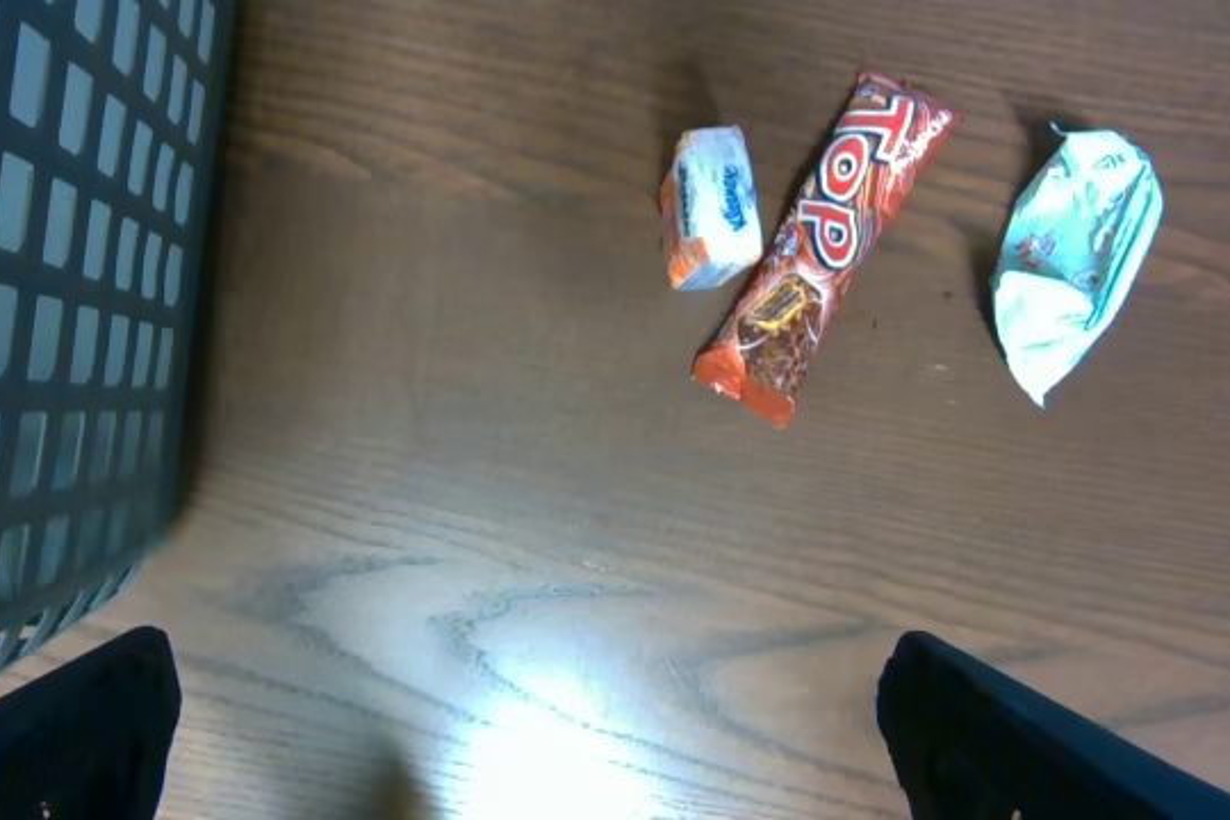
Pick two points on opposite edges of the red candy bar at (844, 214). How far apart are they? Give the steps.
Actual size ≈ 16.6 cm
Endpoints: (737, 400), (916, 90)
Size in pixels = sqrt((916 - 737)^2 + (400 - 90)^2) = 358 px
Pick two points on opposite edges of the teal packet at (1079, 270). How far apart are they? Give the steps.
Actual size ≈ 5.6 cm
Endpoints: (1006, 234), (1127, 294)
Size in pixels = sqrt((1127 - 1006)^2 + (294 - 234)^2) = 135 px
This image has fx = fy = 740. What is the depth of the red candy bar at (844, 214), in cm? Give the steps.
Distance = focal length * actual size / size in pixels = 740 * 16.6 / 358 = 34.3 cm
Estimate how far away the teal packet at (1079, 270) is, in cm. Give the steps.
Distance = focal length * actual size / size in pixels = 740 * 5.6 / 135 = 30.7 cm
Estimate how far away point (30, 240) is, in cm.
21.1
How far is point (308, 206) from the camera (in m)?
0.369
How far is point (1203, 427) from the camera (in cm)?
35.2
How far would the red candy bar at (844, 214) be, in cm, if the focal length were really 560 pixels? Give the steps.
Distance = focal length * actual size / size in pixels = 560 * 16.6 / 358 = 26.0 cm
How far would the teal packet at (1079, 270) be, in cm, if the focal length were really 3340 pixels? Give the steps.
Distance = focal length * actual size / size in pixels = 3340 * 5.6 / 135 = 138.5 cm
